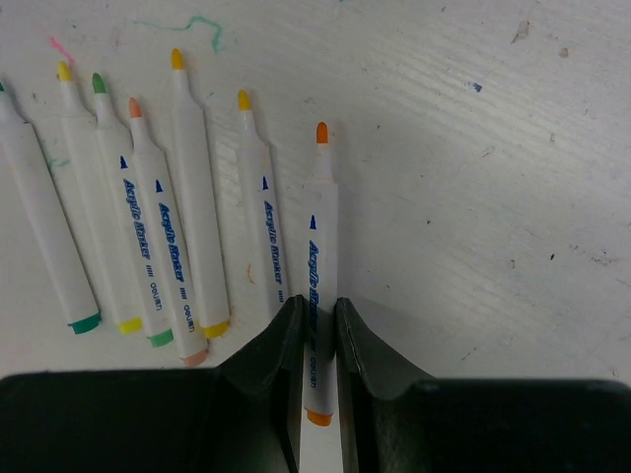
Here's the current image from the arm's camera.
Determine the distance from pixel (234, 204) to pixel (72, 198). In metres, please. 0.074
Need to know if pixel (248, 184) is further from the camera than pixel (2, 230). no
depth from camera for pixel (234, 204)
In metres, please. 0.155
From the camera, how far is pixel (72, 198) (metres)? 0.166
